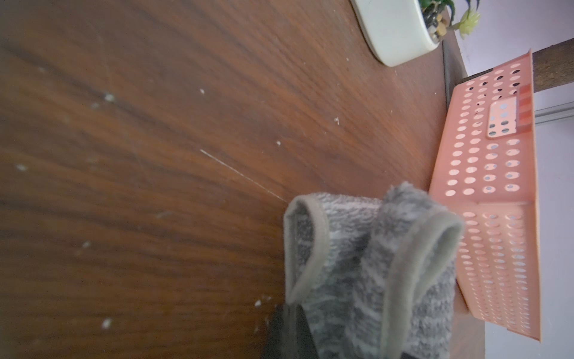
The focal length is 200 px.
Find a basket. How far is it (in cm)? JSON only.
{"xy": [485, 183], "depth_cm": 19.6}
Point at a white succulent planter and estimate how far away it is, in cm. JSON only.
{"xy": [391, 21], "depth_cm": 14.5}
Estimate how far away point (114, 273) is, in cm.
6.4
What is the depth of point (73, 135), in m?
0.061
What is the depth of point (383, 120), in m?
0.181
